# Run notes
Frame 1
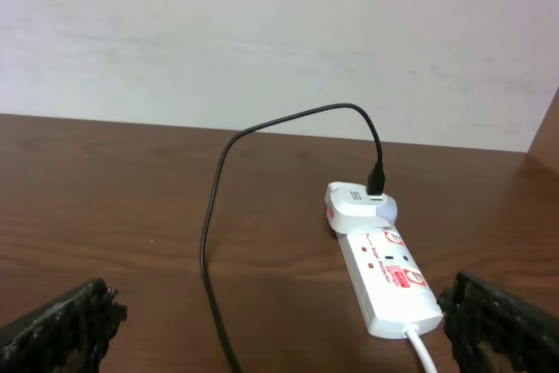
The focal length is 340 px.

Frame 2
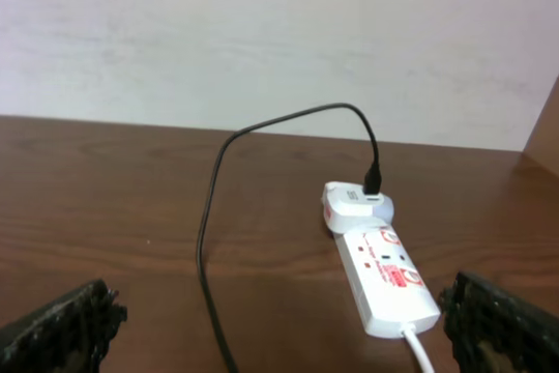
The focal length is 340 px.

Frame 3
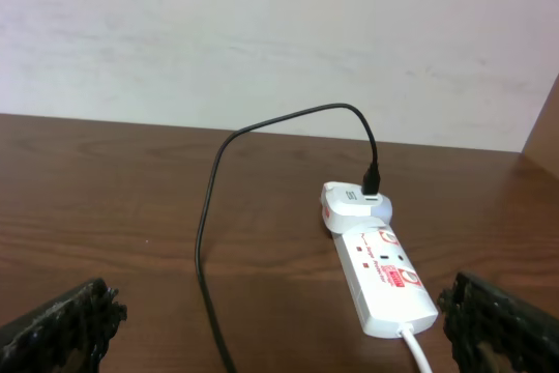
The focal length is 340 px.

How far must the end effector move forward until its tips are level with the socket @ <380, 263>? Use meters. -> 0.188 m
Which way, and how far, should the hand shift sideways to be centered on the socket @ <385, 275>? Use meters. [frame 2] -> right 0.101 m
